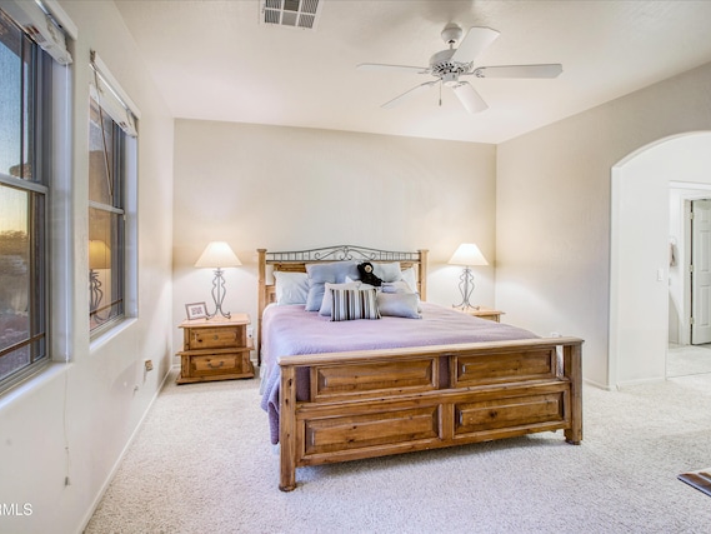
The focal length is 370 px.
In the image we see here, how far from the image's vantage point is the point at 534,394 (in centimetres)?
250

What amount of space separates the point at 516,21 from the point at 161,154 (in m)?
3.09

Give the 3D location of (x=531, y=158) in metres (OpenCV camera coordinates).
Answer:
(2.11, -1.30, 4.53)

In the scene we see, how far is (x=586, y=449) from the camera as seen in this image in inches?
98.3

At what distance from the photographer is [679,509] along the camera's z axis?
6.37 ft

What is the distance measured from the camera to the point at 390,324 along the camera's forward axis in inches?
114

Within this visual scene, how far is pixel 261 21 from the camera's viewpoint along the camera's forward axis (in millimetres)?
2283

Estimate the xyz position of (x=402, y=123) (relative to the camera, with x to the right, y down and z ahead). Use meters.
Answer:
(0.53, -1.62, 4.20)

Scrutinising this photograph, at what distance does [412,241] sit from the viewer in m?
4.80

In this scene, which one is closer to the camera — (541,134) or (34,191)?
(34,191)

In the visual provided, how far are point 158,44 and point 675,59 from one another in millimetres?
3729

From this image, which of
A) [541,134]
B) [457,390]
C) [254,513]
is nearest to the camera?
[254,513]

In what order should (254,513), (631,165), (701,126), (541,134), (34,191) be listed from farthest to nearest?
1. (541,134)
2. (631,165)
3. (701,126)
4. (254,513)
5. (34,191)

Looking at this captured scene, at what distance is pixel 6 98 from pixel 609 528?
10.2ft

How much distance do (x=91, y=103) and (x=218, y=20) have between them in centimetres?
92

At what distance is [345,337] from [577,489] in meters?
1.53

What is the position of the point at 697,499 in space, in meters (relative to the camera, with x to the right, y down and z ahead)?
(1.80, 1.22, 2.02)

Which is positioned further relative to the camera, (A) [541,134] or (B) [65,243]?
(A) [541,134]

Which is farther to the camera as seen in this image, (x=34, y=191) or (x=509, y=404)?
(x=509, y=404)

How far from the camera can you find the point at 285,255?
4.32 m

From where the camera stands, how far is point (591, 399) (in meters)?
3.39

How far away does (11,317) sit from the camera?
4.29ft

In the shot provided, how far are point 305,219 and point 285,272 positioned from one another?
27.6 inches
